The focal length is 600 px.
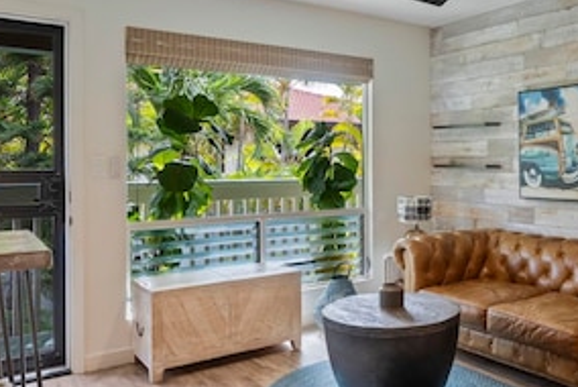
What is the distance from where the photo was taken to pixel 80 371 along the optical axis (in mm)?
4118

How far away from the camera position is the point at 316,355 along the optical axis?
4126 mm

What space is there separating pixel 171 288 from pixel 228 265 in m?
0.81

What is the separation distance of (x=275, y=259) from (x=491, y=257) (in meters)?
1.71

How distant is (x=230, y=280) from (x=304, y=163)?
1314 millimetres

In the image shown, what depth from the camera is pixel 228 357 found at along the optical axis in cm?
420

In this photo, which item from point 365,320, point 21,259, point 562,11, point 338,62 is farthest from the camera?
point 338,62

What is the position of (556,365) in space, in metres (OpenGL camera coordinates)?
(1.43, -0.93, -3.03)

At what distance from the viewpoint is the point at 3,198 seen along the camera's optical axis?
4013 mm

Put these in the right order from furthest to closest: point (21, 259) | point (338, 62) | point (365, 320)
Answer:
point (338, 62), point (365, 320), point (21, 259)

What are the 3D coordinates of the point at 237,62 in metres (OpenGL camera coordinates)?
(-0.34, 0.96, -4.46)

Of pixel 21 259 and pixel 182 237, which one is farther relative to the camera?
pixel 182 237

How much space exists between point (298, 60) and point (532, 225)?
221 centimetres

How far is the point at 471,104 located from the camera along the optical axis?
4.85 meters

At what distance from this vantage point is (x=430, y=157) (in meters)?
5.35

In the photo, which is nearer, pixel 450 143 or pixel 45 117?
pixel 45 117

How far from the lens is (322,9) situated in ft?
15.7

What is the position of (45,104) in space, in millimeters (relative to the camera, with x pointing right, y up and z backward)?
(-1452, 570, -4146)

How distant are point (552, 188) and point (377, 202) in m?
1.56

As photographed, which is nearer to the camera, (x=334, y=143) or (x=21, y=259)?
(x=21, y=259)

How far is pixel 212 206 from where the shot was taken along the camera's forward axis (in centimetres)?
470

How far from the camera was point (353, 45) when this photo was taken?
4936mm

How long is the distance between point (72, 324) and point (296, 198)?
1.77 meters
